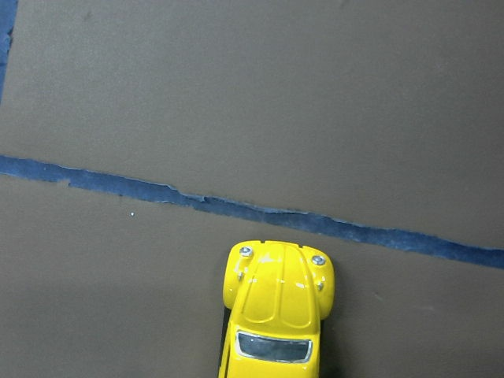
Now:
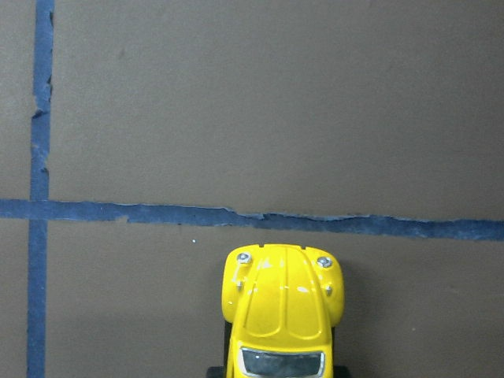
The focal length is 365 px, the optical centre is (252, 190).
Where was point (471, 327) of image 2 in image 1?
[391, 336]
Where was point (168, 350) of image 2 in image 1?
[92, 320]
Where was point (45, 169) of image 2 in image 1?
out of view
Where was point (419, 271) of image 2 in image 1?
[349, 274]
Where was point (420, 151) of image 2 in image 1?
[367, 157]
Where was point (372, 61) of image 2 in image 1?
[334, 62]
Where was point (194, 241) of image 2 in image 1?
[132, 214]
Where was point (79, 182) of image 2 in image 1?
[26, 138]
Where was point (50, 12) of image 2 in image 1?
out of view
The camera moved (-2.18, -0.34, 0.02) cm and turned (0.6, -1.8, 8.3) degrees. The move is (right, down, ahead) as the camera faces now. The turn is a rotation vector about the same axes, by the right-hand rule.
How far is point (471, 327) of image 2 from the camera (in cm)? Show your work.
Match in image 1: (391, 336)
Lens distortion: small
Without the rotation = (391, 336) rotated by (-0.6, 1.8, -8.3) degrees = (425, 320)
Disparity in x = 425 - 471 = -46 px
Pixels from centre = 425 - 252 = 173 px
Depth = (focal length * move right - pixels from centre * move ahead) / disparity = (365 * (-2.18) - 173 * 0.02) / (-46) = (-795.7 - 3.46) / (-46) = -799.16 / (-46) = 17.4 cm
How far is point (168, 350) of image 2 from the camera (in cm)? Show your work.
Match in image 1: (92, 320)
Lens distortion: small
Without the rotation = (92, 320) rotated by (-0.6, 1.8, -8.3) degrees = (125, 343)
Disparity in x = 125 - 168 = -43 px
Pixels from centre = 125 - 252 = -127 px
Depth = (focal length * move right - pixels from centre * move ahead) / disparity = (365 * (-2.18) - (-127) * 0.02) / (-43) = (-795.7 - (-2.54)) / (-43) = -793.16 / (-43) = 18.4 cm
